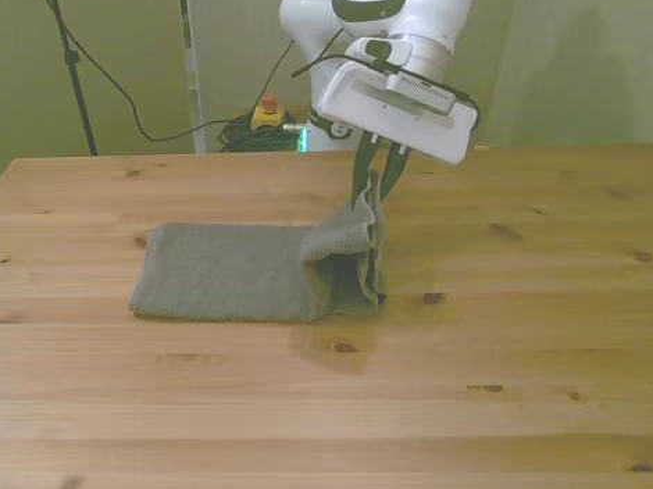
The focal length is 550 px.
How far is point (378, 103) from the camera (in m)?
0.68
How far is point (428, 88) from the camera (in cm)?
67.9
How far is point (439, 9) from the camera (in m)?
0.66
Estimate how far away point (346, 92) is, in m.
0.67
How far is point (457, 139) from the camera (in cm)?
69.2
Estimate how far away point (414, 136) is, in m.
0.69
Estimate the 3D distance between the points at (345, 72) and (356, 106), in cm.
4.3
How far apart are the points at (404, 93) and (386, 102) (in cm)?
2.6
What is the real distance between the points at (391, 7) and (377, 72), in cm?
8.5
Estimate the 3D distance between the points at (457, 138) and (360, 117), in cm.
12.9
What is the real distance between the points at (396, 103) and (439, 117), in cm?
5.9
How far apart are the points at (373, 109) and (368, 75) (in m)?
0.04
